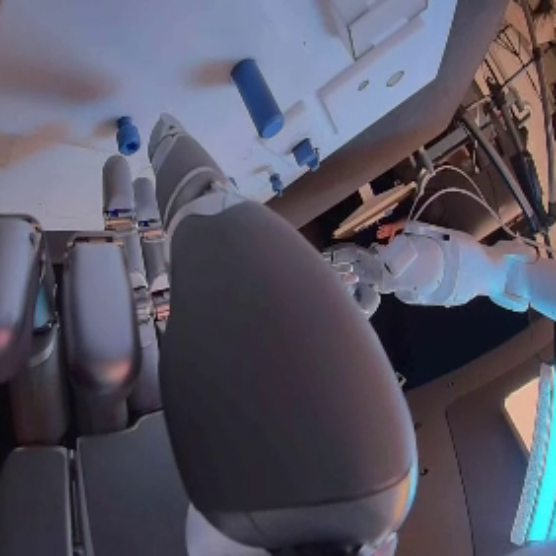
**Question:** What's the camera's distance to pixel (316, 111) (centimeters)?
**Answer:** 24.5cm

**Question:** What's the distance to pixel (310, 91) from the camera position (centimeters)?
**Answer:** 21.3cm

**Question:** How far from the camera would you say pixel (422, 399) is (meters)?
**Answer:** 2.752m

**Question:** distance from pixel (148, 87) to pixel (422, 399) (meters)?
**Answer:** 3.361m

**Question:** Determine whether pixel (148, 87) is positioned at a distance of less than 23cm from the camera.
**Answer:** Yes

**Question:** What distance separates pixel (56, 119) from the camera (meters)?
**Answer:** 0.098m

